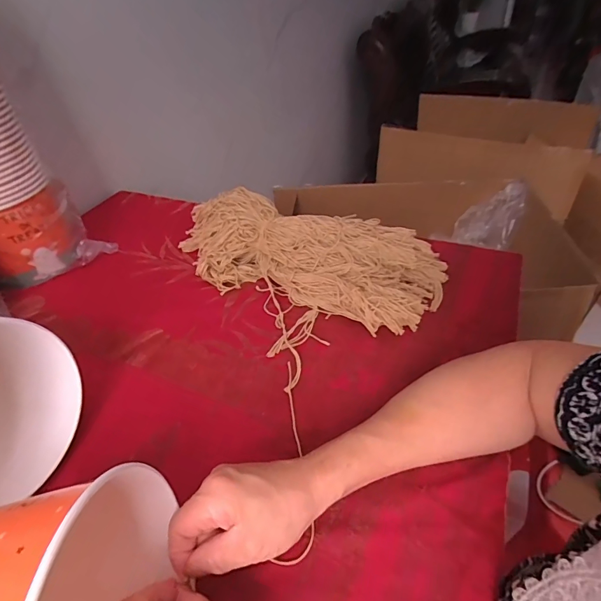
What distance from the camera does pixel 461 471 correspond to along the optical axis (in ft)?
1.102

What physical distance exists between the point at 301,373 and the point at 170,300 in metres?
0.237

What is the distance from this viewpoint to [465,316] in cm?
48.9

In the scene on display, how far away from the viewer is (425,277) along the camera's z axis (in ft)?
1.729

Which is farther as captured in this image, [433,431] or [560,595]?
[433,431]

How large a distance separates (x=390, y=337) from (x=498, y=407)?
0.163 metres

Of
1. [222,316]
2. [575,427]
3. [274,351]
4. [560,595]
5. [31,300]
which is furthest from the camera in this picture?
[31,300]

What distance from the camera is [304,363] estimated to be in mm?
447

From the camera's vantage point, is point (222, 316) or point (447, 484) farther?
point (222, 316)

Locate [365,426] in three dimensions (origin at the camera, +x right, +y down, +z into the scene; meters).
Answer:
(0.053, 0.104, 0.317)

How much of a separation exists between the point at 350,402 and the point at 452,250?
0.307 metres

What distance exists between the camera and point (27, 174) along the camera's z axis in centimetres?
54.7

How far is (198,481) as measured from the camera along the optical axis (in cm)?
35.7

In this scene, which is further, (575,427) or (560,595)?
(575,427)

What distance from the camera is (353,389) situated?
0.420 m

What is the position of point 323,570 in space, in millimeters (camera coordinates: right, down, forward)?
(17, 207, 295)

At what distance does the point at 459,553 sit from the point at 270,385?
22.9 cm

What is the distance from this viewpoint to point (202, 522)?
0.270m

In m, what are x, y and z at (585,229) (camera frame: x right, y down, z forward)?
(0.985, -0.245, 1.329)

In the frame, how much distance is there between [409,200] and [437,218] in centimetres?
16.0

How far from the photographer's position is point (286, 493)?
27.5cm

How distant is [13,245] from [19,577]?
535 millimetres

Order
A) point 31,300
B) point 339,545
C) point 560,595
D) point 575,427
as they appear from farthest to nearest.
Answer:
point 31,300 → point 339,545 → point 575,427 → point 560,595
